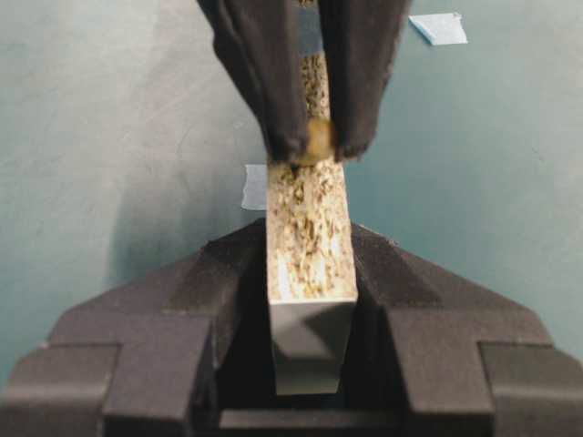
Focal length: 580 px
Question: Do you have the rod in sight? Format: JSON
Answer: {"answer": true}

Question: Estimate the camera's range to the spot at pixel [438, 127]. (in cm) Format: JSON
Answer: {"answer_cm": 19.5}

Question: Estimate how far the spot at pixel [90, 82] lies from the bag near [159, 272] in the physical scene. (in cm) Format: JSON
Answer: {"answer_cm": null}

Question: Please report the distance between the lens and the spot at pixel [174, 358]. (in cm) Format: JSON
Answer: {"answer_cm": 7.3}

